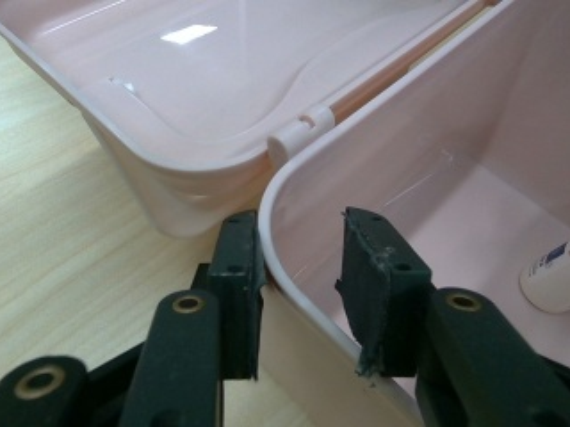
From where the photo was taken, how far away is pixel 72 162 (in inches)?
9.57

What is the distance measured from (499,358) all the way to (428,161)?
235 millimetres

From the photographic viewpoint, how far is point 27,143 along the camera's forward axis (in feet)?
0.809

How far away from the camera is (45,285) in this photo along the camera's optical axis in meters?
0.202

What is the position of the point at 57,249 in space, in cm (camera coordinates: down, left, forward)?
(2.1, 12.9, 21.3)

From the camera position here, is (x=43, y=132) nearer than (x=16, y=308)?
No

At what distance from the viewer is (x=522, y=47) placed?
8.28 inches

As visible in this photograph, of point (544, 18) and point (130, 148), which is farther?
point (544, 18)

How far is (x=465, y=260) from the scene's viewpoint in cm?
24.2

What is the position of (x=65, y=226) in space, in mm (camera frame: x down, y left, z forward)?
(8, 129, 221)

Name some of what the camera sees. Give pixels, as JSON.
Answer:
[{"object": "box wall", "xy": [271, 205]}]

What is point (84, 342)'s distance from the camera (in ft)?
0.626

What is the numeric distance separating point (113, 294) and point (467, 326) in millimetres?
190

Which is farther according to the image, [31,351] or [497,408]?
[31,351]

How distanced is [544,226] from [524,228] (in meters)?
0.014

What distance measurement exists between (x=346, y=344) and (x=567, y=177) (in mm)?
239

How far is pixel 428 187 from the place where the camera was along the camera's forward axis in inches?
10.48

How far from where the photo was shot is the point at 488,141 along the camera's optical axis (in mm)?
266
